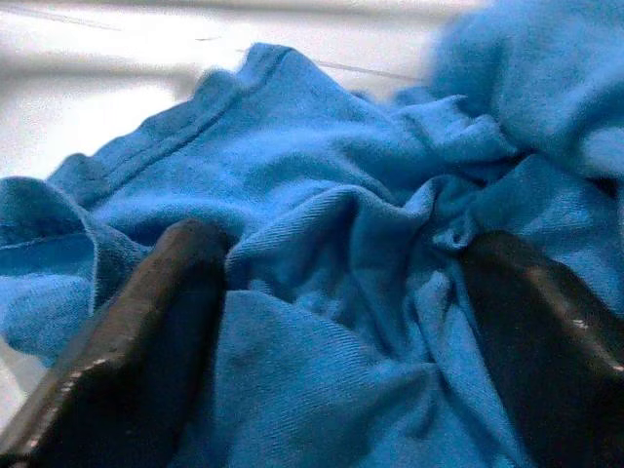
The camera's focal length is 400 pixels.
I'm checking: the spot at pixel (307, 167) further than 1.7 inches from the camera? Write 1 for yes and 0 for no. 1
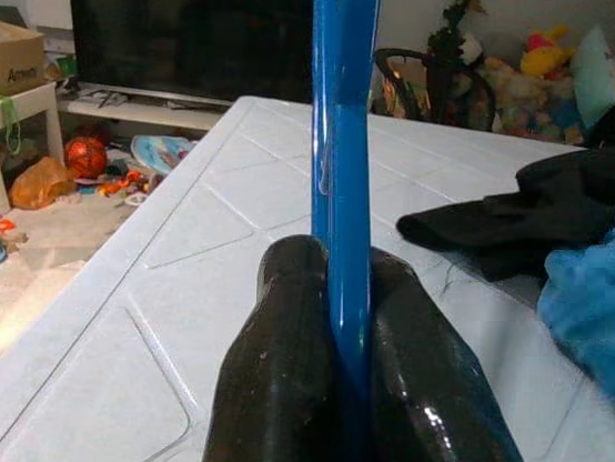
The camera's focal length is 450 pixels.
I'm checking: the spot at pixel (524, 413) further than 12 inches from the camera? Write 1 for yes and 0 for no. 0
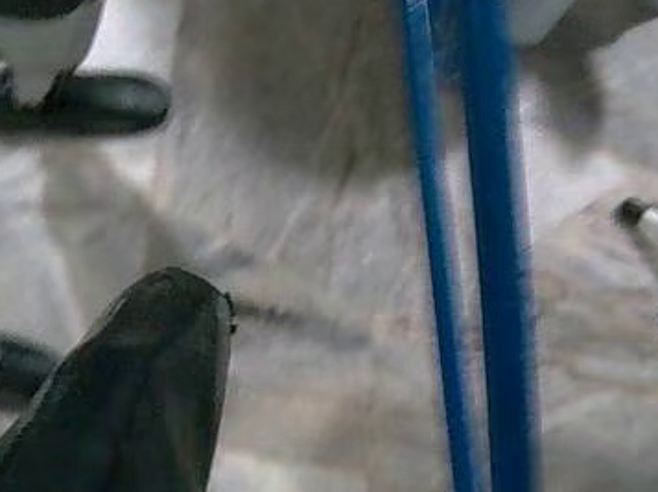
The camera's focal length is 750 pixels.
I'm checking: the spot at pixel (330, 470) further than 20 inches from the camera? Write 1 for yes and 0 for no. 1
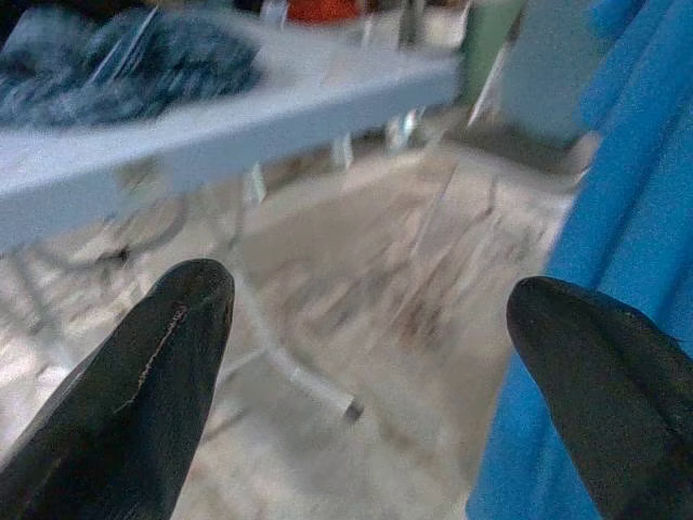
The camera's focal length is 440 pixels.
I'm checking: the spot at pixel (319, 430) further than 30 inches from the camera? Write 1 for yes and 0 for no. 1
